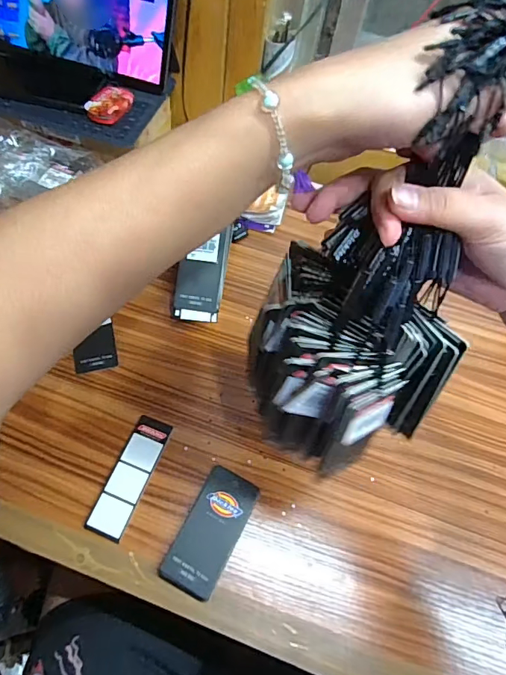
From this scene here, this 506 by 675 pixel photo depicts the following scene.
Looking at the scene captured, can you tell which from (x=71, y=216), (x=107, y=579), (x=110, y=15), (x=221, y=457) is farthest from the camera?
(x=110, y=15)

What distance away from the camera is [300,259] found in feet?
1.094

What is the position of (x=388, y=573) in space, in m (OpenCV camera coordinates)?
(0.126, 0.223, 0.447)

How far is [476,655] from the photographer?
1.401ft

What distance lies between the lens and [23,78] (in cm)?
60.4

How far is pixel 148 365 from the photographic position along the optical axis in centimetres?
53.4

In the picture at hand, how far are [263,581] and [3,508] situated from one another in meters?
0.253

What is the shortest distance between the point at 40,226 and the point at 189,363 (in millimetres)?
373

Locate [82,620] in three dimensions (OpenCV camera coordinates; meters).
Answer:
(-0.188, 0.309, 0.494)

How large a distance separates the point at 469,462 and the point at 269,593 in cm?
25.7

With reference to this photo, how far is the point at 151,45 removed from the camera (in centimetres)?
59.0

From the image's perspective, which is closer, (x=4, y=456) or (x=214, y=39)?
(x=4, y=456)

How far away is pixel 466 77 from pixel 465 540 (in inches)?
17.21

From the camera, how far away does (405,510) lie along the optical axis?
477mm

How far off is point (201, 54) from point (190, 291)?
0.372m

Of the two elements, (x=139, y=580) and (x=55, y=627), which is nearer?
(x=139, y=580)

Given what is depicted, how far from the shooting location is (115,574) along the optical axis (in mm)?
416

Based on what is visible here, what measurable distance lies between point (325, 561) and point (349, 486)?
76 mm

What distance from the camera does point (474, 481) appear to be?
50.8 centimetres

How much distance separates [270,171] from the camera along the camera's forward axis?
20.0 cm

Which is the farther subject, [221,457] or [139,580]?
[221,457]

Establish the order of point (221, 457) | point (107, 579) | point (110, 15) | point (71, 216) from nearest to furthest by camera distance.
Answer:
1. point (71, 216)
2. point (107, 579)
3. point (221, 457)
4. point (110, 15)

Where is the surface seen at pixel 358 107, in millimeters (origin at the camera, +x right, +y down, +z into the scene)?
(42, -93, 185)
